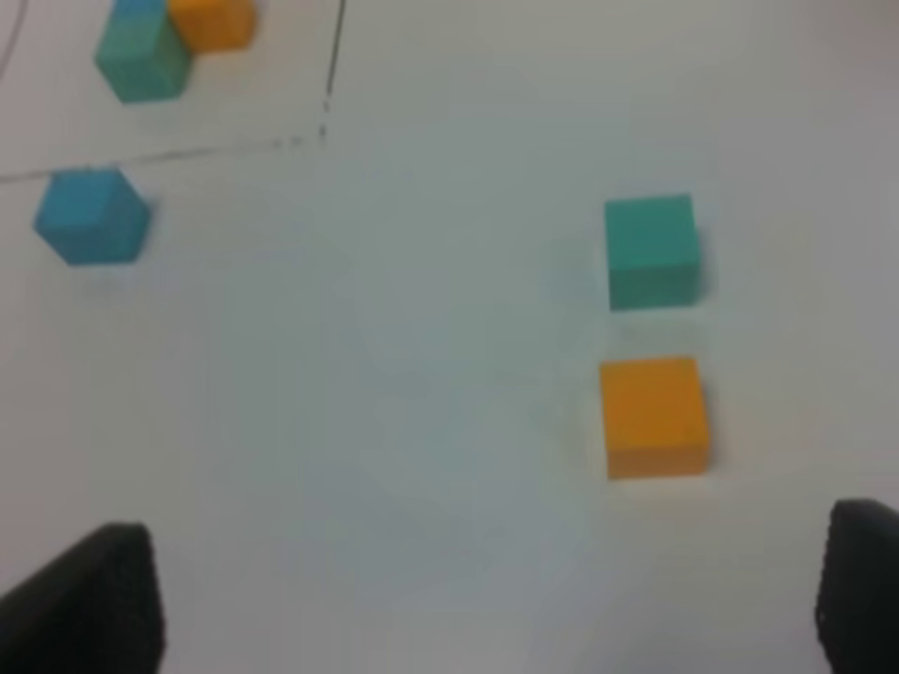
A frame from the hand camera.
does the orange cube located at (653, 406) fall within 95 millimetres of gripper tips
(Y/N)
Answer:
N
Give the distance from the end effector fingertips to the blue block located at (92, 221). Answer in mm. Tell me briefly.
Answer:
376 millimetres, roughly.
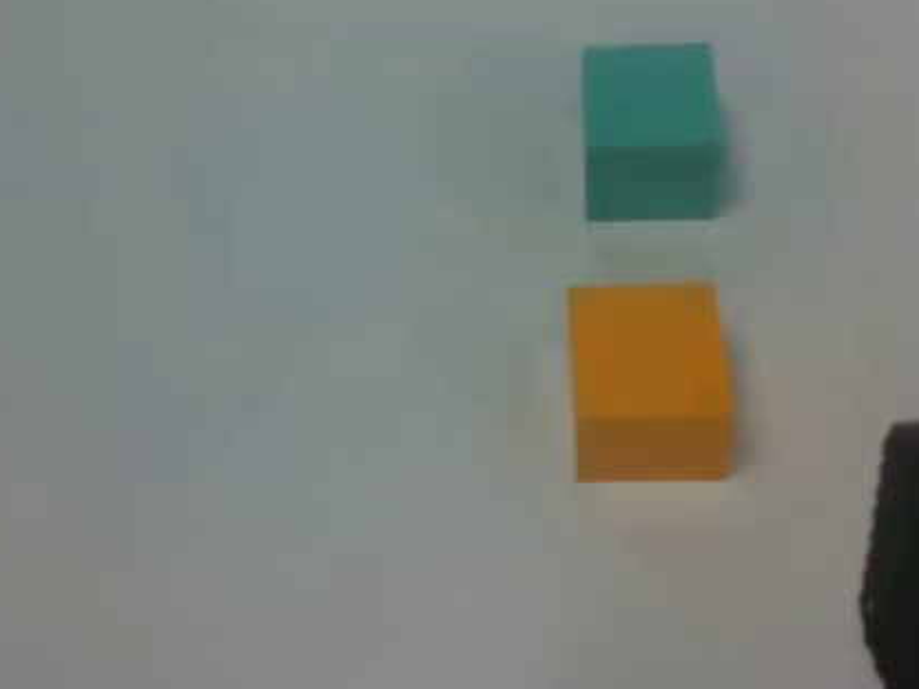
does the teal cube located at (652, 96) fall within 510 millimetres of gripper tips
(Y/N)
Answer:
Y
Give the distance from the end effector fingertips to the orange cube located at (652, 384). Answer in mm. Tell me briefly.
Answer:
240 millimetres, roughly.
